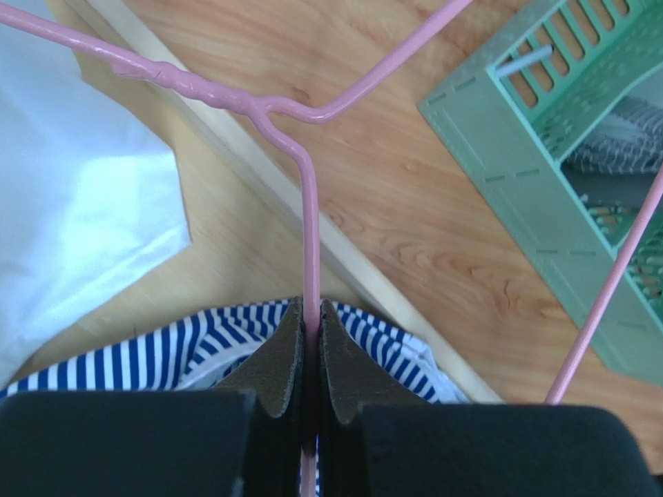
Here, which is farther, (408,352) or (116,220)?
(408,352)

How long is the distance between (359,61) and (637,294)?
0.28 metres

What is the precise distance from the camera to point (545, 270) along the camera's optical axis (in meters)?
0.41

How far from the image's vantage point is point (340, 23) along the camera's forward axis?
352 millimetres

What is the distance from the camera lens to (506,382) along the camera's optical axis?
1.352ft

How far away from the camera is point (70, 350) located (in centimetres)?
29.0

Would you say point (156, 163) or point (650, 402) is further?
point (650, 402)

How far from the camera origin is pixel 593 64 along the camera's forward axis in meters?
0.42

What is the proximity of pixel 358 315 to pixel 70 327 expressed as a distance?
19.7 cm

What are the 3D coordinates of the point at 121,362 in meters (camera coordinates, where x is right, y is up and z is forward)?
(-0.128, -0.070, 0.266)

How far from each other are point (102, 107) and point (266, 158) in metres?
0.12

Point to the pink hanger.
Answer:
[307,207]

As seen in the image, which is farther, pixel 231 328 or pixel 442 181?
pixel 442 181

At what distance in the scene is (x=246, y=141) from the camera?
0.912ft

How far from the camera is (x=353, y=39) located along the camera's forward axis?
355 mm

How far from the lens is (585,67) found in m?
0.42

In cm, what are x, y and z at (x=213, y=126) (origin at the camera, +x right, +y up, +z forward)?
(-7.3, 7.5, 27.2)

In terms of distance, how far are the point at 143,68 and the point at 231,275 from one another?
17.4 cm
